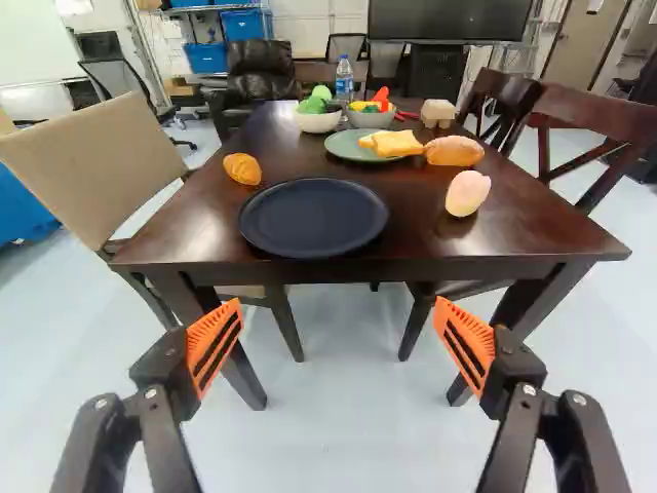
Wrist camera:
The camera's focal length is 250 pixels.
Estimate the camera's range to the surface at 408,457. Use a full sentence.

The surface at 408,457 appears at a camera distance of 74.5 centimeters.

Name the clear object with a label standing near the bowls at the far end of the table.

A water bottle

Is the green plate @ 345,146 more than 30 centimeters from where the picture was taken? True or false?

true

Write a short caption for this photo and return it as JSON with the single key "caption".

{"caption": "Robot grippers facing a wooden table set with dishes and toy food"}

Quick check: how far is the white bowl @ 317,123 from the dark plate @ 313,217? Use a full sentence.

The actual distance between the white bowl @ 317,123 and the dark plate @ 313,217 is close to 49.0 centimeters.

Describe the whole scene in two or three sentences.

A dark wooden table stands in a room with a pale floor, set with plates, bowls, a water bottle and what look like toy foods. Chairs surround the table, and a black armchair, a large screen and blue bins are in the background. Two orange-tipped gripper fingers reach in from the bottom of the view.

